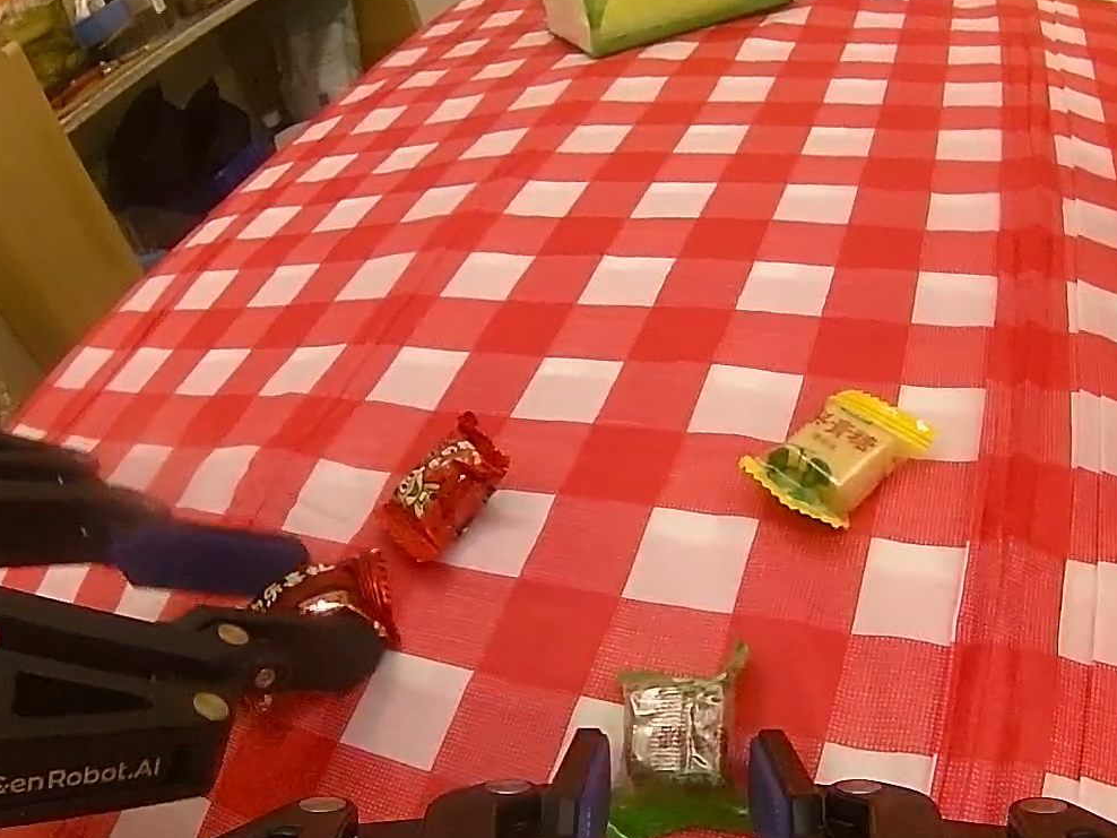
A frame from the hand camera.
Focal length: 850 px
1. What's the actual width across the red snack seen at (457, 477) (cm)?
About 2.1 centimetres across.
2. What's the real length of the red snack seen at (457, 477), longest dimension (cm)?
It measures roughly 3.7 centimetres.
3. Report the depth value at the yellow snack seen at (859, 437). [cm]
It's roughly 21.1 centimetres from the lens.
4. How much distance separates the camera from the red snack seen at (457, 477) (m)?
Estimated at 0.222 metres.
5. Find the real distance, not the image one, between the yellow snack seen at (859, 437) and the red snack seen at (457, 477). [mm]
Close to 106 millimetres.
